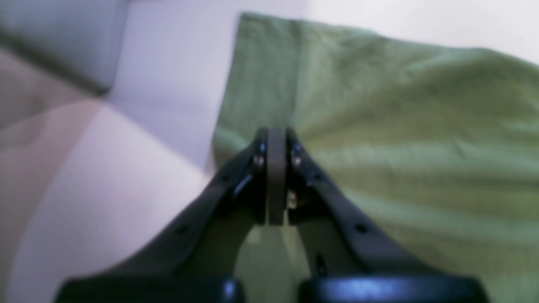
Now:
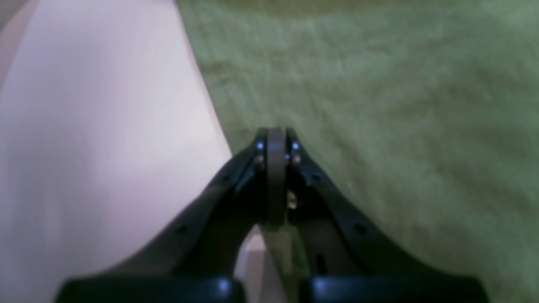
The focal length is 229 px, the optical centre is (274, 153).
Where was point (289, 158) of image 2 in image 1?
on the gripper
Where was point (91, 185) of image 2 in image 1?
out of view
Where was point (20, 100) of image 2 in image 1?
[59, 202]
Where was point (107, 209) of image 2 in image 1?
out of view
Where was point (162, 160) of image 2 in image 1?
out of view
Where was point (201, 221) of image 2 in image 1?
on the gripper
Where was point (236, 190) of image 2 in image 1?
on the gripper
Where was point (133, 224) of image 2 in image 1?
out of view
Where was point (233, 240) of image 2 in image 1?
on the gripper
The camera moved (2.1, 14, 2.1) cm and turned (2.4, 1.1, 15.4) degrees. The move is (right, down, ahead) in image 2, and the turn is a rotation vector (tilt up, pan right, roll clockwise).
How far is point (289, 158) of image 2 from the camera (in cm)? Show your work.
Match in image 1: it moves with the camera, so can't triangulate
Depth ≈ 9.7 cm
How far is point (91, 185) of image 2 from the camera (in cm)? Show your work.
Match in image 1: out of view, so can't triangulate
Depth ≈ 13.9 cm
